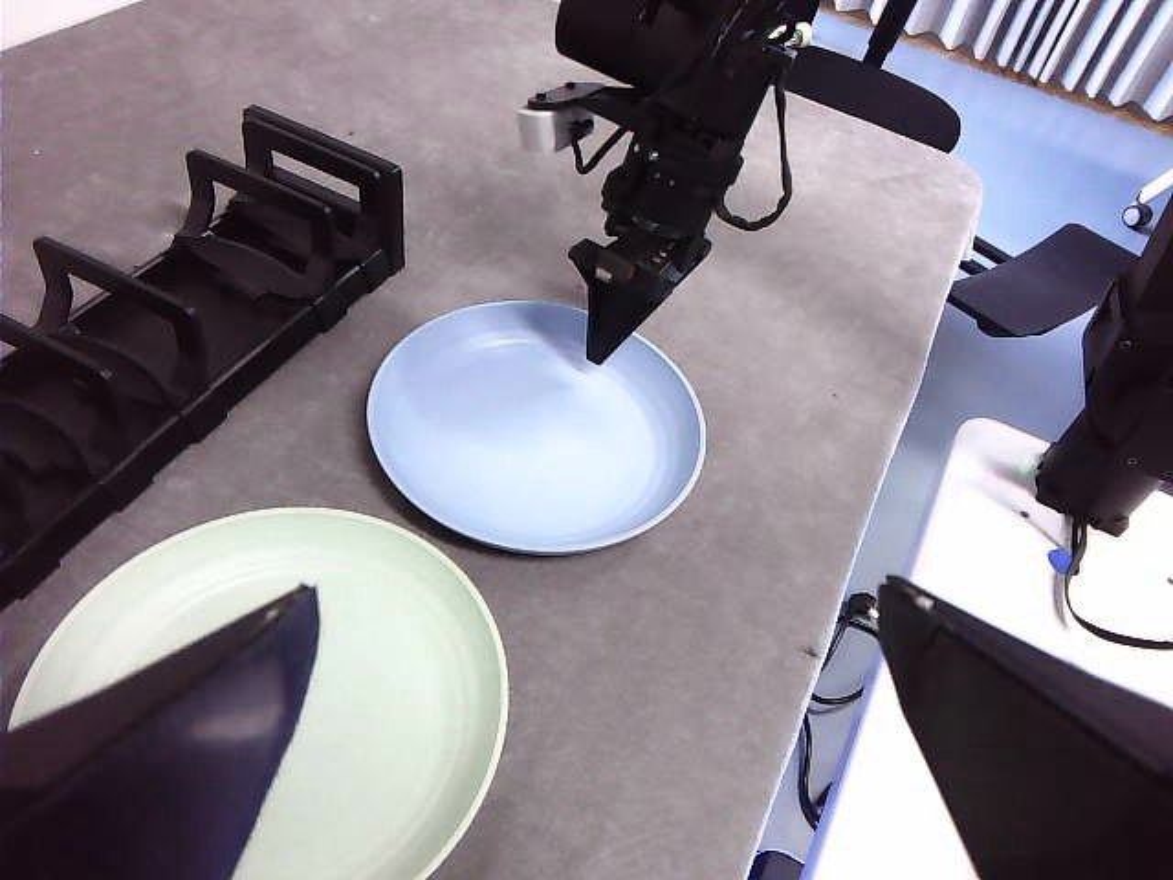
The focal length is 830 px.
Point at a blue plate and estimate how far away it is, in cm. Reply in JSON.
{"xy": [514, 440], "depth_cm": 50.7}
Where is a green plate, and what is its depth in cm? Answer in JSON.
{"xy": [383, 677], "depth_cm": 39.4}
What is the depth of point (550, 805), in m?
0.085
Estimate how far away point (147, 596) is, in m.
0.390
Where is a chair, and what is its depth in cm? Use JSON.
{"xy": [1045, 275], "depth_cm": 137.4}
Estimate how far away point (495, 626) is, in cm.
42.5
